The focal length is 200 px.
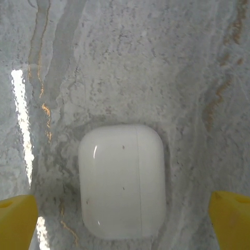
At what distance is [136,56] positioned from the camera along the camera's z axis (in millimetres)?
116

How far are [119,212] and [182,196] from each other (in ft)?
0.144

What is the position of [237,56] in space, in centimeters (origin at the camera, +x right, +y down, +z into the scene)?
(6.7, -4.1, 12.1)

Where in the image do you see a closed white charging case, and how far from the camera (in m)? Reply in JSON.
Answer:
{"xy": [122, 180], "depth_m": 0.097}

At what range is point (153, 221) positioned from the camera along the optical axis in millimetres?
101

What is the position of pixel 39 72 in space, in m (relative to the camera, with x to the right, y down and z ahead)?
(-0.048, -0.029, 0.112)

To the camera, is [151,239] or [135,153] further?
[151,239]

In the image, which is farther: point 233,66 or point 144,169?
point 233,66

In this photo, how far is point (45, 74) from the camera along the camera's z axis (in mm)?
112

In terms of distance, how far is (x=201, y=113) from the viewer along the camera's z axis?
121mm

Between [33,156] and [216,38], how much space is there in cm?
12.6

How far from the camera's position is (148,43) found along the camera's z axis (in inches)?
4.59

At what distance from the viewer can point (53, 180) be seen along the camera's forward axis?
0.115m

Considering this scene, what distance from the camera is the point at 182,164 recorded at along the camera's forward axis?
0.121 metres

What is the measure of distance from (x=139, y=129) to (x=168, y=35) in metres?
0.059

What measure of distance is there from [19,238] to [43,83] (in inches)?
3.01

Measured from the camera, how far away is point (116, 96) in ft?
0.381

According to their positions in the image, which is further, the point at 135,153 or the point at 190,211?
the point at 190,211
